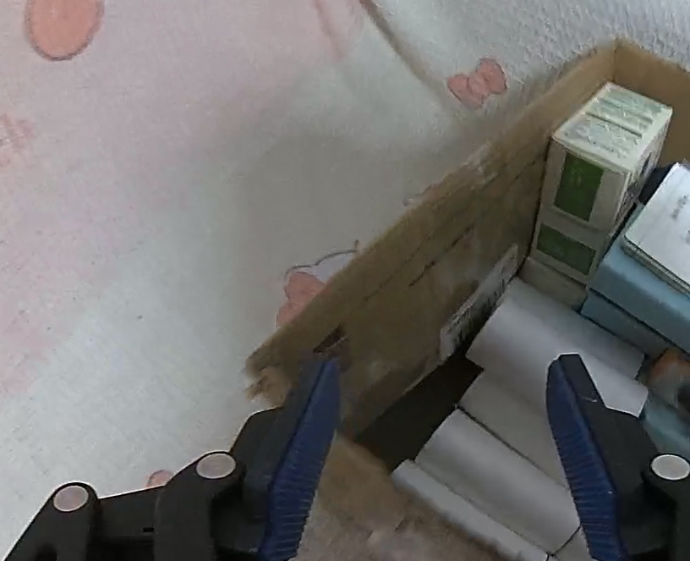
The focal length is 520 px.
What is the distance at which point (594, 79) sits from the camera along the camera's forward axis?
0.26 m

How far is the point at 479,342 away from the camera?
282 mm

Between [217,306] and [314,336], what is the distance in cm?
22.5

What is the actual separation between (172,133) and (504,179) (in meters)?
0.28

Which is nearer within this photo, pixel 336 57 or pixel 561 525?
pixel 561 525

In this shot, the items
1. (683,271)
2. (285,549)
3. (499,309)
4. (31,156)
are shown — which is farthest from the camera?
(31,156)

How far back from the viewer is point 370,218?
1.392 ft

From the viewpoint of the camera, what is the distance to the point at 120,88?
0.36 m

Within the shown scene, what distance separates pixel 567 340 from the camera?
0.894 feet

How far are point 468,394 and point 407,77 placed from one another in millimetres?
278

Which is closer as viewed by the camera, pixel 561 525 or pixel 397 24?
pixel 561 525

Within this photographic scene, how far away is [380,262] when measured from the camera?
0.19 metres

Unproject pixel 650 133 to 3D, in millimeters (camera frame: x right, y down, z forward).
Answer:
(166, -80, 241)

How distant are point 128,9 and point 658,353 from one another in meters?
0.43

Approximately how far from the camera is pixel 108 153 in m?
0.37

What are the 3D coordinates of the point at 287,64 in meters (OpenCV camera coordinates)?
(-0.055, -0.184, 0.424)

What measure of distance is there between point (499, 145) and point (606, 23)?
0.503 feet

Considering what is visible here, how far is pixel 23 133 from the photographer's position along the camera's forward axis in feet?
1.06

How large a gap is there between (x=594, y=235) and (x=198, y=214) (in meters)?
0.30

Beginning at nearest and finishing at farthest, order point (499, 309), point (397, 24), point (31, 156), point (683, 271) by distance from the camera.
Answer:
point (683, 271)
point (499, 309)
point (31, 156)
point (397, 24)

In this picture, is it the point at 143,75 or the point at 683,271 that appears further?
the point at 143,75

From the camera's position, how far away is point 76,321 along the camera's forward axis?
0.38 m

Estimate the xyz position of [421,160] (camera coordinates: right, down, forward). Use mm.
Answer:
(66, -105, 442)
